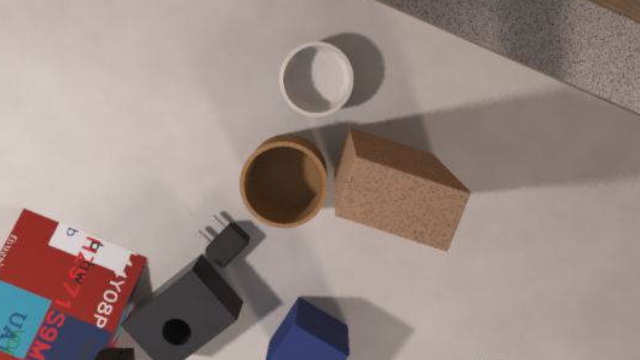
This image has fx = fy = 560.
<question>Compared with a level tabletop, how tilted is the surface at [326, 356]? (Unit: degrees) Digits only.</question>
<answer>0</answer>
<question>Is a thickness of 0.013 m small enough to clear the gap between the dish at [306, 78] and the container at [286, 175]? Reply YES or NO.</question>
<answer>YES</answer>
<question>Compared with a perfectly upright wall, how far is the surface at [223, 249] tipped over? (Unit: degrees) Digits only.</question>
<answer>90</answer>
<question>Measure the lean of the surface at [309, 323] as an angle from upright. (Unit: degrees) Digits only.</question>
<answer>1</answer>
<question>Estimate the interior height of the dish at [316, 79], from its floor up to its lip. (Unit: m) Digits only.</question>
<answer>0.020</answer>
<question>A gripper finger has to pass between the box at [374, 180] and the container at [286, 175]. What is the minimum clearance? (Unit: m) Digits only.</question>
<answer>0.005</answer>
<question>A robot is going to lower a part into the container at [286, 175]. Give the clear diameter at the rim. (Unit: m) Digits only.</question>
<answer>0.061</answer>
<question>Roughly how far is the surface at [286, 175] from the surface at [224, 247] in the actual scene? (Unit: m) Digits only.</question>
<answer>0.081</answer>
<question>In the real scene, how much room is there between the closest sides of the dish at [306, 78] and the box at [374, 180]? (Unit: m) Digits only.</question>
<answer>0.019</answer>
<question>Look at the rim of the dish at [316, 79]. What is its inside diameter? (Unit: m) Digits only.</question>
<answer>0.051</answer>
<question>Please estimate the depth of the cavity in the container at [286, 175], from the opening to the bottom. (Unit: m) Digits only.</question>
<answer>0.042</answer>
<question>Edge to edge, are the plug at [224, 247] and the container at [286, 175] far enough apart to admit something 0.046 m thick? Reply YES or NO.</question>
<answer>NO</answer>
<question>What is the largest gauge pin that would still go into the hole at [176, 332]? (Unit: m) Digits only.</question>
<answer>0.025</answer>
